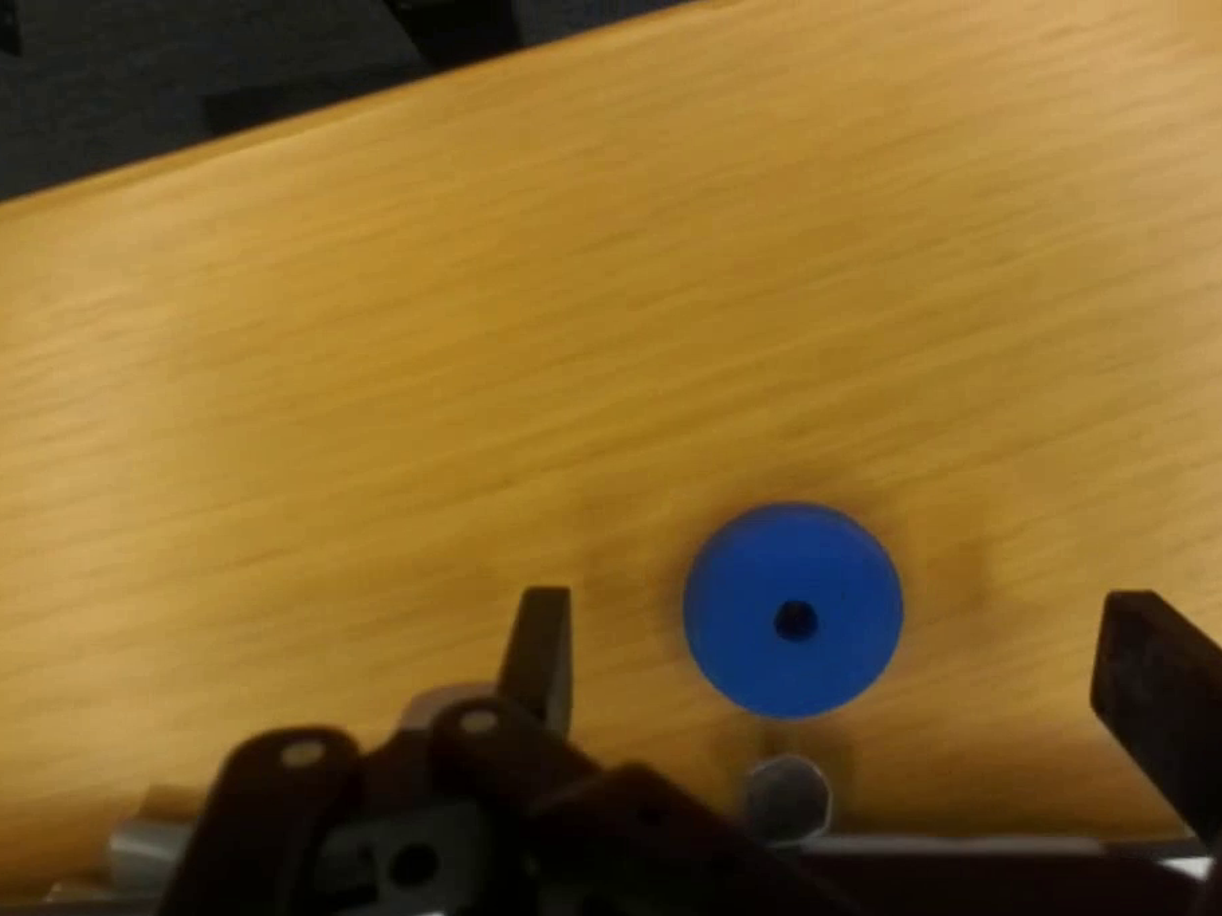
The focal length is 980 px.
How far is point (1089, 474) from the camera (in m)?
0.178
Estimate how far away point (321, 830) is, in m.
0.096
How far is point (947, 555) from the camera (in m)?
0.180
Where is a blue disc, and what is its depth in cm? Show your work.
Location: (747, 577)
Edge pixels: (715, 687), (868, 533)
Size in pixels = √((868 − 715)² + (687 − 533)²) = 217 px
Actual size ≈ 3.8 cm
Distance = focal length × actual size ÷ size in pixels = 980 × 3.8 ÷ 217 = 17.2 cm
